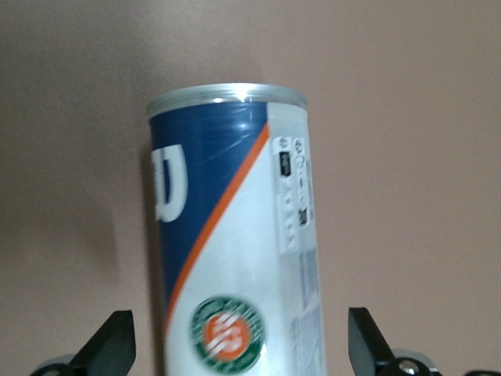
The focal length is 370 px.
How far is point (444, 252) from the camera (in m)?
0.260
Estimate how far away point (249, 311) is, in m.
0.144
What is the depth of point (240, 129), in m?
0.146
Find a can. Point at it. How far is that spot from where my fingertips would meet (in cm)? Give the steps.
Where the fingertips would meet: at (242, 316), depth: about 16.4 cm
Can: at (243, 343), depth: about 14.3 cm
Ahead = object depth - fingertip depth = 14.3 - 16.4 = -2.1 cm
Right of the fingertips: about 0.2 cm
Down from the fingertips: about 0.3 cm
Straight-line distance = sqrt(ahead^2 + right^2 + down^2) = sqrt((-2.1)^2 + 0.2^2 + 0.3^2) = 2.1 cm
